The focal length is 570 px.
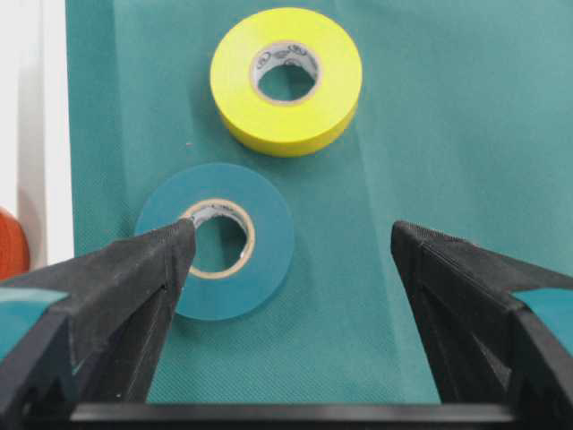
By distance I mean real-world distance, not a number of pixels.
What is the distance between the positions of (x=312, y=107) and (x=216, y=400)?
0.466ft

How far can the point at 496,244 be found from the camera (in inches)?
10.51

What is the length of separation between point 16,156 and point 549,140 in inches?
10.57

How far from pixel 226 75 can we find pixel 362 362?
5.90 inches

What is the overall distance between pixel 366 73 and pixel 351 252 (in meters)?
0.096

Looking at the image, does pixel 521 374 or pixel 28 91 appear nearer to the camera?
pixel 521 374

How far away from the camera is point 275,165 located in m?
0.285

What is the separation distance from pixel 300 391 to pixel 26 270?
0.138 meters

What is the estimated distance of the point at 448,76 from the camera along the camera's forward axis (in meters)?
0.295

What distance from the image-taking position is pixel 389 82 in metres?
0.296

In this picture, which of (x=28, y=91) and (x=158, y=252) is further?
(x=28, y=91)

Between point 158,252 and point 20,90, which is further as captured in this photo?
point 20,90

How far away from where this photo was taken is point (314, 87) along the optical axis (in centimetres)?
27.5

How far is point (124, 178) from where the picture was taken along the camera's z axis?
0.285 meters

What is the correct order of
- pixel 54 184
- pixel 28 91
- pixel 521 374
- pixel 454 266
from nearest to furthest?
1. pixel 521 374
2. pixel 454 266
3. pixel 54 184
4. pixel 28 91

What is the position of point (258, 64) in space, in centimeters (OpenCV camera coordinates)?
(-1.0, -7.4, 28.6)

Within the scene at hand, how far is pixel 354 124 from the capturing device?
290mm

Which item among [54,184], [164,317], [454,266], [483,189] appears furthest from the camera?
[483,189]

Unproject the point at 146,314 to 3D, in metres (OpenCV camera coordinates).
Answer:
(-0.032, 0.025, 0.139)

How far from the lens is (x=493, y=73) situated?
0.295m

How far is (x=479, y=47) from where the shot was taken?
30.0 centimetres

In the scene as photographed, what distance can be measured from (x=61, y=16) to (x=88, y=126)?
0.180 feet

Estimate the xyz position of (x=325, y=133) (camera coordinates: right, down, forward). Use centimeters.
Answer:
(2.3, -3.7, 27.0)
